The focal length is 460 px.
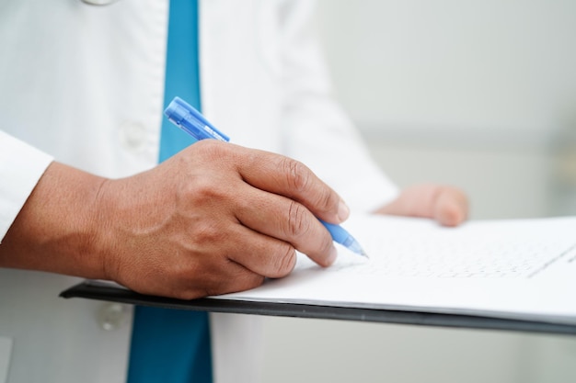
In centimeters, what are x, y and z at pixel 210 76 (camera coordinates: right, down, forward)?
(-10, -14, 57)

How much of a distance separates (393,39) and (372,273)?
106 centimetres

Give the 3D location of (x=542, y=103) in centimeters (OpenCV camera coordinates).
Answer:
(72, -25, 132)

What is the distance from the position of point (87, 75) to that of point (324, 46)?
93cm

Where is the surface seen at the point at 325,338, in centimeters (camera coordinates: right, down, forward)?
(10, 41, 129)

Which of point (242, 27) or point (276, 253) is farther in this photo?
point (242, 27)

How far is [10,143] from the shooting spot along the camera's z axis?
37 centimetres

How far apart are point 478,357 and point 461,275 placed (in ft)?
3.65

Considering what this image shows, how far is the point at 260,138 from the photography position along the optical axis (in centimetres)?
63

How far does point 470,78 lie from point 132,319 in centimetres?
117

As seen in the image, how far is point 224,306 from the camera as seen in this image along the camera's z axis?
0.35m

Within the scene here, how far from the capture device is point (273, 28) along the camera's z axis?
0.72 meters

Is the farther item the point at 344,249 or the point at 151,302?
the point at 344,249

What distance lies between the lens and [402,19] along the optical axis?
1301 millimetres

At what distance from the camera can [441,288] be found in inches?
13.2

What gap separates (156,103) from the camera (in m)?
0.52

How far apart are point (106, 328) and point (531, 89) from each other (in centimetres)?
129

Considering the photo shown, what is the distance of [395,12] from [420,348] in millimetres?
947

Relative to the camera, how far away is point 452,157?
132 centimetres

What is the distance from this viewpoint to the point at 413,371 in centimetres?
131

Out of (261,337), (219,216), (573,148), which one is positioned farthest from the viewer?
(573,148)

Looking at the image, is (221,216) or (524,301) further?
(221,216)

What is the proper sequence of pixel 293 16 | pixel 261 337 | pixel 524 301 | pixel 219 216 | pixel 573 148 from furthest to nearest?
pixel 573 148 → pixel 293 16 → pixel 261 337 → pixel 219 216 → pixel 524 301
